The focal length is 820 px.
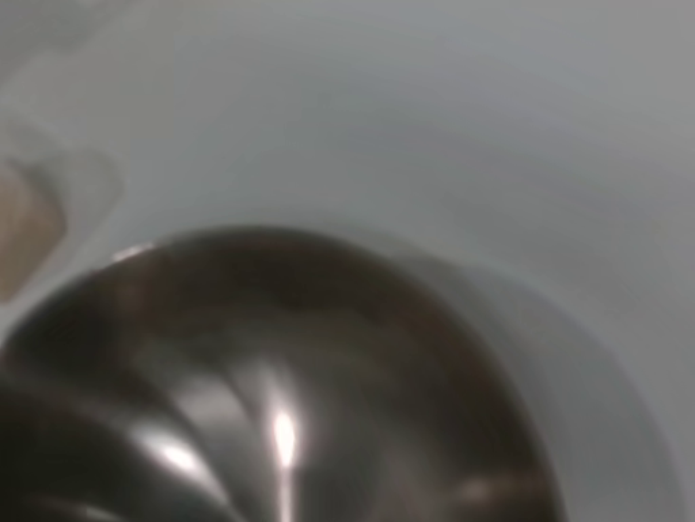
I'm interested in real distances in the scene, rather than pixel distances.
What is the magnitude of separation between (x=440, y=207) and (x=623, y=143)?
8.4 cm

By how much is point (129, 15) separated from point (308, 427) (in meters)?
0.26

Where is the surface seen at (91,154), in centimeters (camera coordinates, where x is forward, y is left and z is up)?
(43.0, 13.3, 5.5)

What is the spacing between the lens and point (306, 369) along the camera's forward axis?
348 mm

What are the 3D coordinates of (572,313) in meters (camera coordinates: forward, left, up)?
(0.337, -0.092, -0.021)

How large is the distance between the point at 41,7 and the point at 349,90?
205mm

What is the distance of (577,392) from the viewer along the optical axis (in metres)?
0.33

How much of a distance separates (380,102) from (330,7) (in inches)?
2.66

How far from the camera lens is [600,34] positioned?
0.38 metres

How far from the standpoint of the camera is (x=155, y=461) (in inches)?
13.72

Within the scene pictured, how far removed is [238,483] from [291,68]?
20.6 cm

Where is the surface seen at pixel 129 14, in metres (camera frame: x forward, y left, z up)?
(0.462, 0.122, 0.138)

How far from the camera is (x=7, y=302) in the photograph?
39.6cm

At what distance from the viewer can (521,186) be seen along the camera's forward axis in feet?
1.19

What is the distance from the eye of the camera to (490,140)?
37.6 centimetres

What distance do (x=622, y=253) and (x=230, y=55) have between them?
0.23m

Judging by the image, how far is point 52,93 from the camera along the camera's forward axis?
456mm

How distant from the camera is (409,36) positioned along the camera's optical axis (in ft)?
1.34
